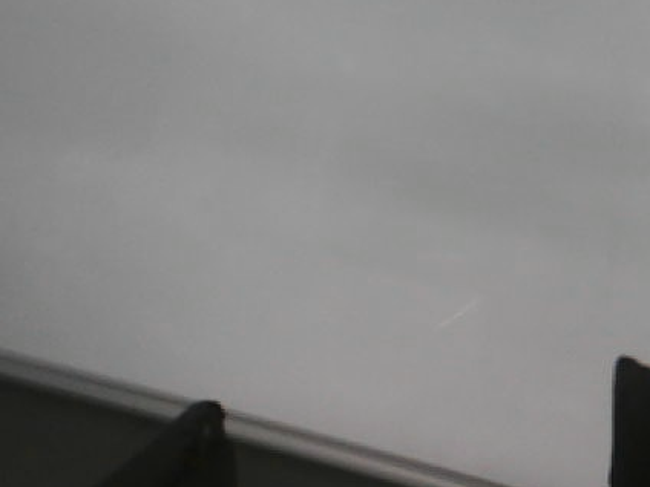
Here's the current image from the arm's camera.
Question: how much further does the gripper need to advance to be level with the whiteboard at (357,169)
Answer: 10.5 inches

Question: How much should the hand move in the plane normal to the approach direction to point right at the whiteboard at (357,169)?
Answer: 1.3 inches left; 1.0 inches down

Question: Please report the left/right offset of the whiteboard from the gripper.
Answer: 1.3 inches left

